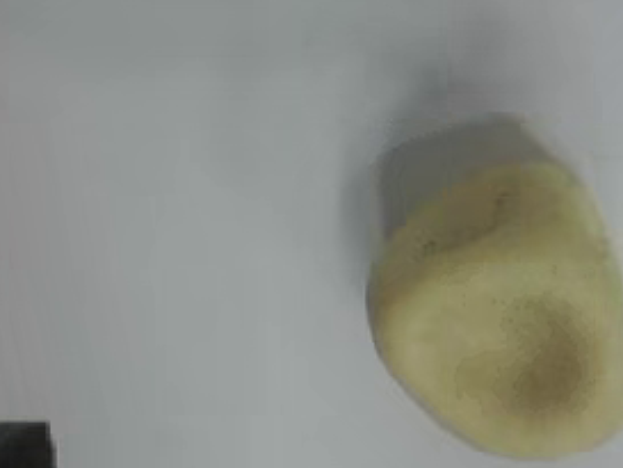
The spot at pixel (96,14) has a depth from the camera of 10.4 inches.
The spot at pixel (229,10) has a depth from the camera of 10.2 inches.
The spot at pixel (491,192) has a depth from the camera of 9.0 inches.
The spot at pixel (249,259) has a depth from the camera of 10.6 inches.
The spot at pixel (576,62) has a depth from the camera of 9.6 inches.
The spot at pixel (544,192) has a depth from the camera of 8.8 inches.
